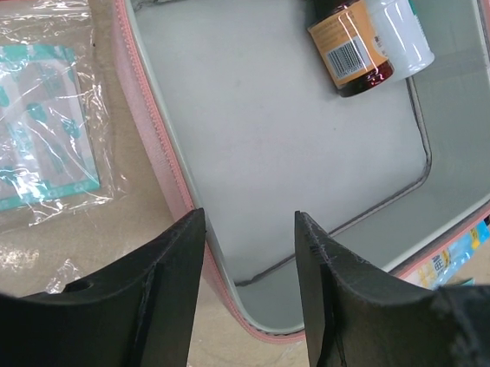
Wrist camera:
Projected onto the approach axis, the distance from the fingertips to the brown bottle at (342, 33) comes to 149mm.
From the end effector fingertips to the white bottle at (390, 7) it is 205mm.
Relative to the jaws, the side-to-side position of the brown bottle at (342, 33) is 63mm right.
